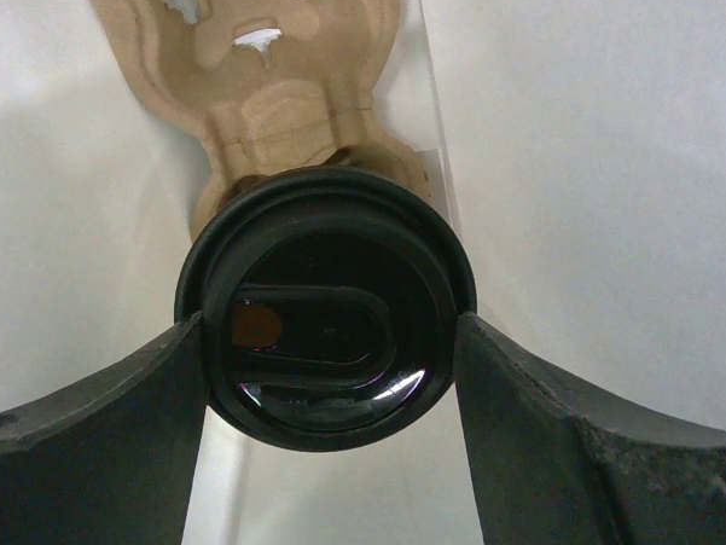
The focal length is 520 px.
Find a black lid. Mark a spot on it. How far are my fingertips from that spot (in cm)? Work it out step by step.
Where the fingertips would meet: pixel (330, 325), depth ≈ 14.9 cm
Black lid: pixel (326, 279), depth ≈ 14.1 cm
Forward = object depth - fingertip depth = 14.1 - 14.9 = -0.8 cm
Right of the fingertips ≈ -0.1 cm
Down from the fingertips ≈ -1.3 cm
Total distance = √(forward² + right² + down²) = √((-0.8)² + (-0.1)² + (-1.3)²) = 1.5 cm
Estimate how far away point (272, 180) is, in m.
0.143
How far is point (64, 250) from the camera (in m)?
0.217
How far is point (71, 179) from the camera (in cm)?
21.3
